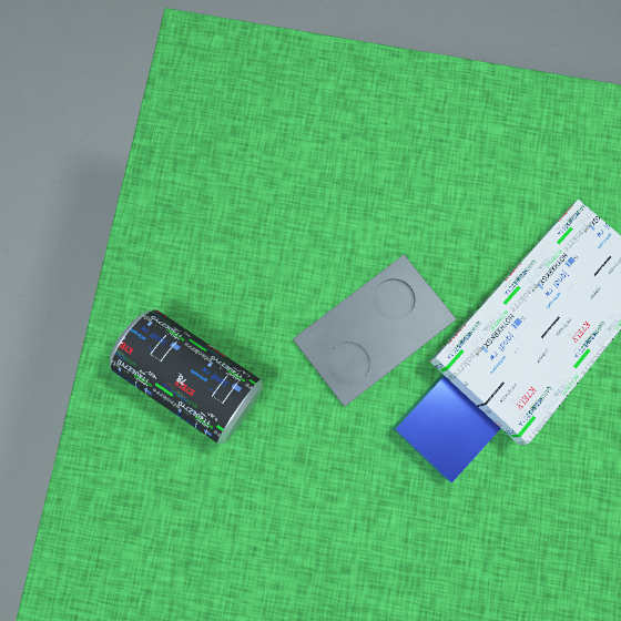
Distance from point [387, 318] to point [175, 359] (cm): 20cm
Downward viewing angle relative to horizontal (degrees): 81 degrees
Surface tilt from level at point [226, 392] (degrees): 17 degrees
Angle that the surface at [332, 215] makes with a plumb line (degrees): 90 degrees
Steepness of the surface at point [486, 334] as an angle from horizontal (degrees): 8 degrees
